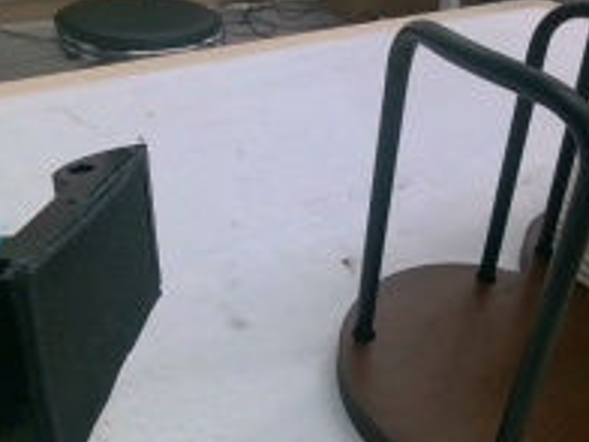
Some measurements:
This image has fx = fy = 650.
Input: Between pixel (305, 16) and pixel (244, 10), what's the distance? I need it in cm.
Output: Around 26.2 cm.
Input: Is the distance from the camera to pixel (503, 184) smaller than the distance from the camera to pixel (244, 10)?
Output: Yes.
Input: Is pixel (229, 326) nearer to the camera than pixel (256, 58), or the other way round?
Output: Pixel (229, 326).
Input: How far into the scene is pixel (175, 440), counting from the camera? I need it in cm.
Output: Around 21.3 cm.
Input: Is pixel (13, 154) at less than 20 cm from the camera?
Output: No.
